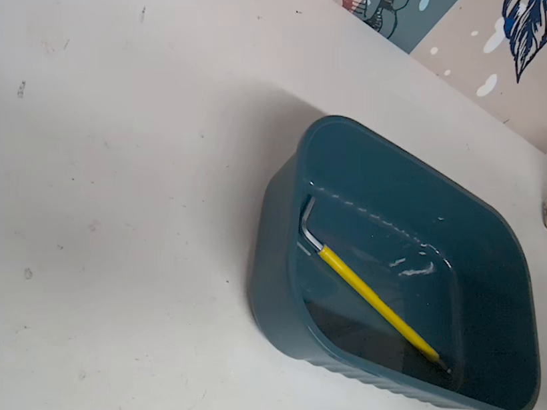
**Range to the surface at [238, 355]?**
Estimated at 29.0 cm.

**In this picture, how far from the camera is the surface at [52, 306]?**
About 23.5 cm from the camera.

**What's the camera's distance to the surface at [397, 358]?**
About 36.6 cm from the camera.

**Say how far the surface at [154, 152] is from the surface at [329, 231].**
15.1 cm or so.

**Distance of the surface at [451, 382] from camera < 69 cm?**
Yes.

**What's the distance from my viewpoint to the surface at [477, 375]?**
That's 38.0 cm.

